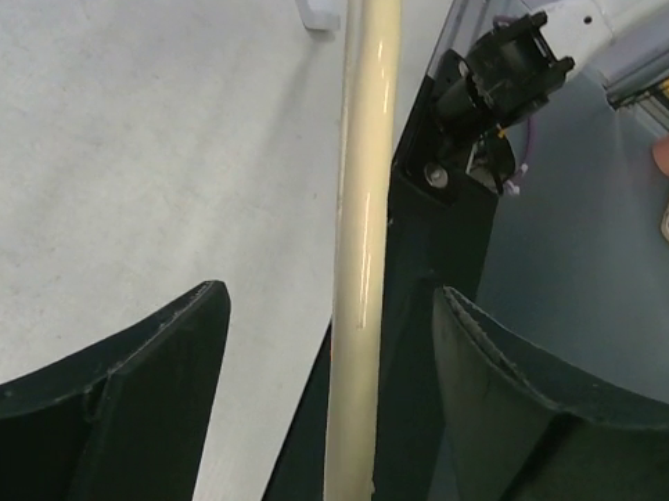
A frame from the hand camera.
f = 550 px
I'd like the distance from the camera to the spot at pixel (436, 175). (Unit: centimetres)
55.2 cm.

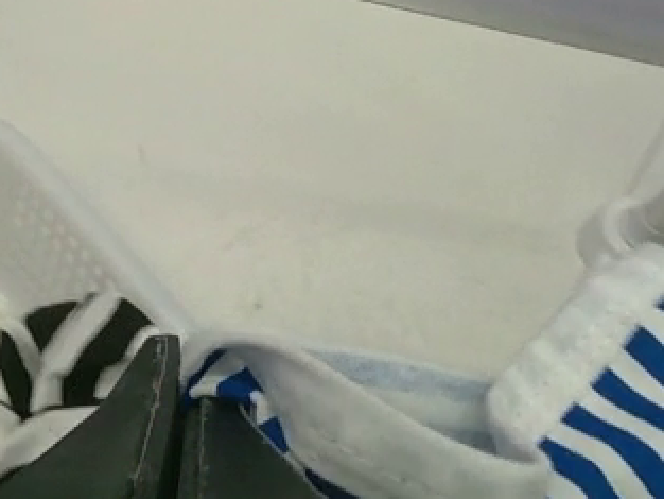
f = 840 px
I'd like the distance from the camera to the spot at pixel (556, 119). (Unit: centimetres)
64.3 cm.

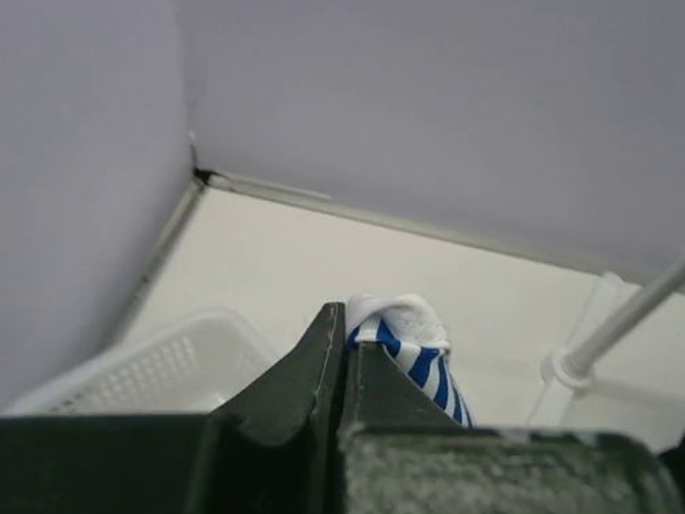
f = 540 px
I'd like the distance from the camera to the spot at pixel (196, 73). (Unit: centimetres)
70.2 cm.

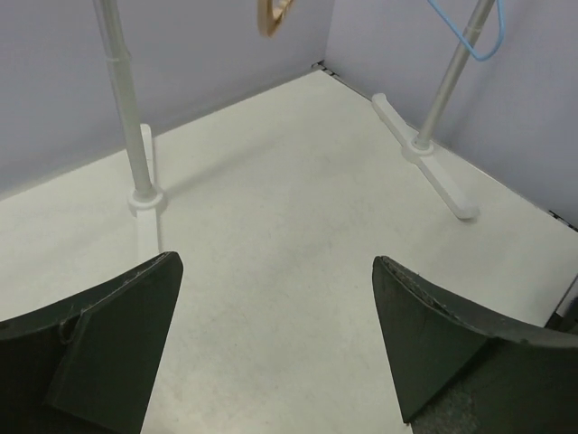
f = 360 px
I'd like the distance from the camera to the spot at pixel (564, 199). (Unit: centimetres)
68.2 cm.

